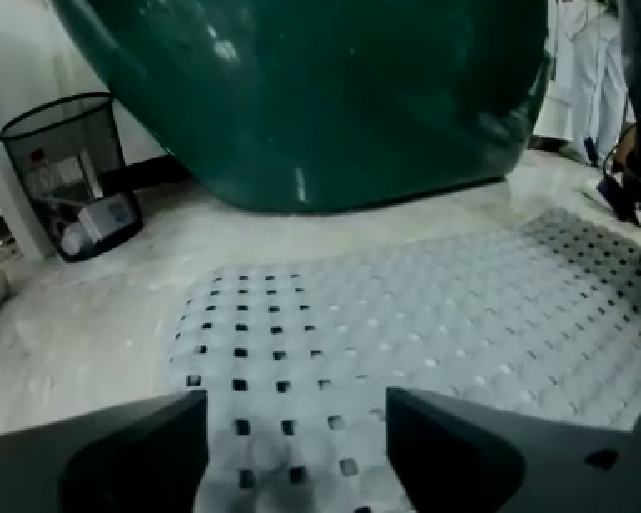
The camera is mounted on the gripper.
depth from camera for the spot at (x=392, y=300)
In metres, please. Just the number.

0.225

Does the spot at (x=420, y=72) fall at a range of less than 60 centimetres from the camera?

Yes

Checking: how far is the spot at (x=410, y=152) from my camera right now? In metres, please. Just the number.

0.371

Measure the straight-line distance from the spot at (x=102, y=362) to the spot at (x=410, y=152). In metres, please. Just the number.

0.476

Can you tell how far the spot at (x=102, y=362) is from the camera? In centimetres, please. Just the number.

17.7

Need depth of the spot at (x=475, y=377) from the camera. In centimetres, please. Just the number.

12.3

